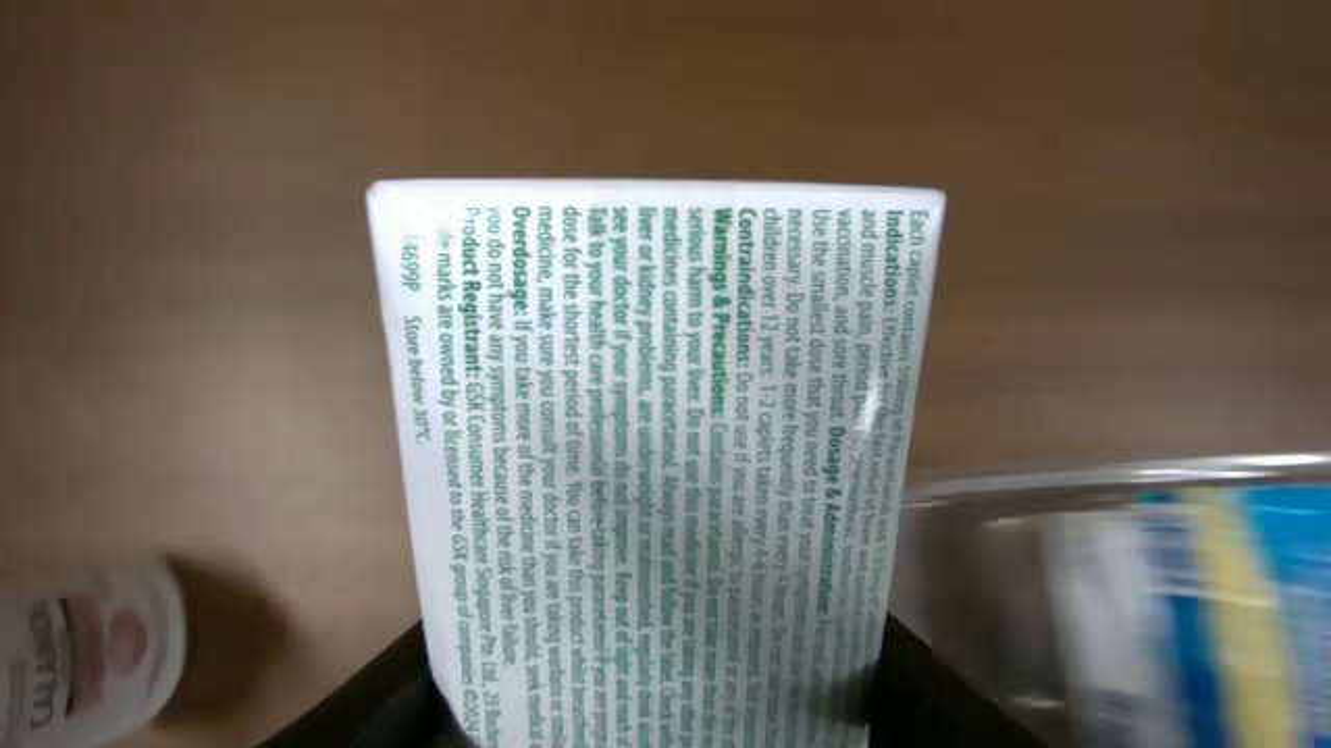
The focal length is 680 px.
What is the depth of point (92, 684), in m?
0.206
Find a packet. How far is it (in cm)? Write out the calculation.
Position in the image: (654, 331)
Endpoints: (404, 464), (903, 464)
Size in the image = 903 - 404 = 499 px
Physical size ≈ 4.7 cm
Distance = focal length × physical size / size in the image = 680 × 4.7 / 499 = 6.4 cm
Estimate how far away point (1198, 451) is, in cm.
30.9
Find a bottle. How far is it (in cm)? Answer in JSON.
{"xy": [90, 632], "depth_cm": 20.8}
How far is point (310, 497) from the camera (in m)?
0.268
